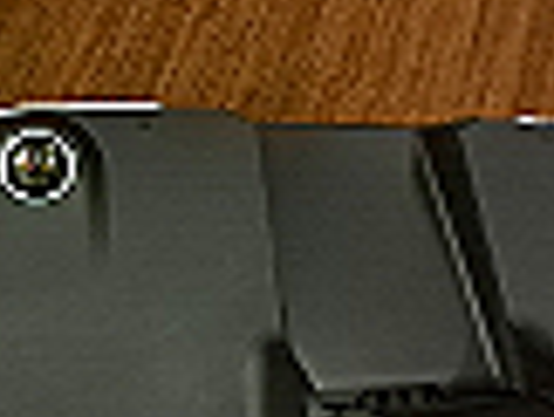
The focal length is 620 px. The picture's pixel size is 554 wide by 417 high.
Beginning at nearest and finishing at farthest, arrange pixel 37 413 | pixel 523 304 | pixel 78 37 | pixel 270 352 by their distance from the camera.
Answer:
1. pixel 37 413
2. pixel 270 352
3. pixel 523 304
4. pixel 78 37

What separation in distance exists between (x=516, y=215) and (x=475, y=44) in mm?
474

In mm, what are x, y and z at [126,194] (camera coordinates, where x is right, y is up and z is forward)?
(-110, 10, 443)

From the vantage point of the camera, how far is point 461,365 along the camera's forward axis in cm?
52.1

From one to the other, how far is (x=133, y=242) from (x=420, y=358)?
248 millimetres

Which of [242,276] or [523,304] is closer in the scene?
[242,276]

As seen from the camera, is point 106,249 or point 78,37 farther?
point 78,37

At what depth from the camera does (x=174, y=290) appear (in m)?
0.435

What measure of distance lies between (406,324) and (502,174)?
167 millimetres

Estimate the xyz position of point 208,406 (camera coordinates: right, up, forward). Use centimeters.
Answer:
(-4.7, -13.6, 42.0)

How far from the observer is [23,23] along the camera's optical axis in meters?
0.730

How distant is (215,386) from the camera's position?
1.393 ft

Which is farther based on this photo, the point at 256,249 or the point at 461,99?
the point at 461,99

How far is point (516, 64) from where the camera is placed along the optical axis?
3.212 feet

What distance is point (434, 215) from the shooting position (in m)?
0.557

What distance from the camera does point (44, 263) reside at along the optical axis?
0.414 m

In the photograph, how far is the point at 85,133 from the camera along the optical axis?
0.445m

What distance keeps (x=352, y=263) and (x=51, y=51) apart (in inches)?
18.40

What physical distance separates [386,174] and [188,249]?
0.677 ft

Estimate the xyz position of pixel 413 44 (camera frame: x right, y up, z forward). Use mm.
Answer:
(194, 236, 924)

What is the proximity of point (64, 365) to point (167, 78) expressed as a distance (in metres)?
0.465

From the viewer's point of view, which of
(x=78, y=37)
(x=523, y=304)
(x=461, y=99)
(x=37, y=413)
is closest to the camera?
(x=37, y=413)

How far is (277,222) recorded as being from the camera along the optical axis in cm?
49.7
